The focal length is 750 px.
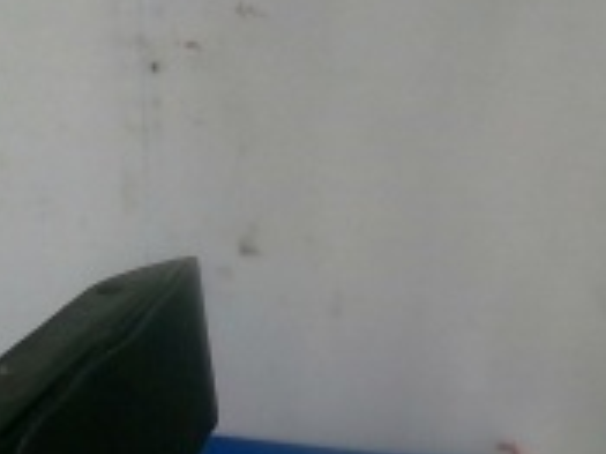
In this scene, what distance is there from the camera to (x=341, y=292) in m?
0.305

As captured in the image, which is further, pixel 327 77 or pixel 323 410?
pixel 323 410

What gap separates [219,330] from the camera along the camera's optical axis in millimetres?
321

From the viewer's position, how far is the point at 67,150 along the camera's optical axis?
0.316 m

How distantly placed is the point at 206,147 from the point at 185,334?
8.45 inches

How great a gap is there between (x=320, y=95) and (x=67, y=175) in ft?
0.345

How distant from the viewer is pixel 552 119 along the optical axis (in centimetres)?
26.8

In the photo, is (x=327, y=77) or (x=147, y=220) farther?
(x=147, y=220)

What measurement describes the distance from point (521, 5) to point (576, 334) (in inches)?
5.09

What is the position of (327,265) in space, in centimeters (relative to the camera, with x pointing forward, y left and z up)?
(30.3, -1.0, -1.5)

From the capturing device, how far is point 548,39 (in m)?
0.262

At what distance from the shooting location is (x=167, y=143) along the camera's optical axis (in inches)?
12.04

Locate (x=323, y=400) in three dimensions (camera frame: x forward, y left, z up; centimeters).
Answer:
(31.9, -0.9, -7.2)

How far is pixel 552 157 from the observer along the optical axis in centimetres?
27.2

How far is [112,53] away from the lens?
30.2cm

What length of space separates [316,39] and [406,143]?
50mm
